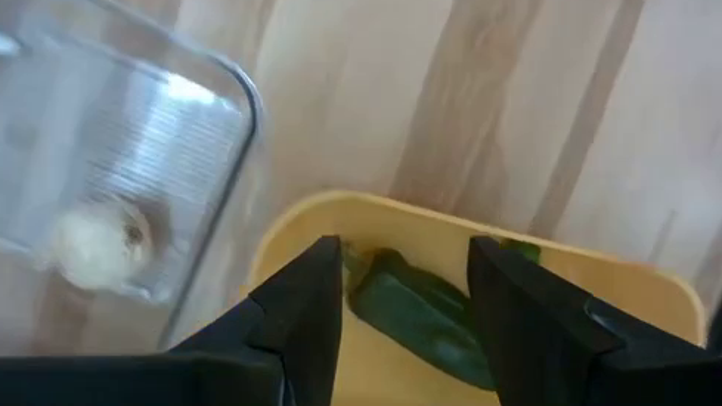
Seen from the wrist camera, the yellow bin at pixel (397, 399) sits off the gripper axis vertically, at 16.5 centimeters down.
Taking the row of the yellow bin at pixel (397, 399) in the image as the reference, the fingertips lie above it.
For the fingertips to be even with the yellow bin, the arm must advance 12.5 centimeters.
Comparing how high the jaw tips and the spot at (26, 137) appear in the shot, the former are lower.
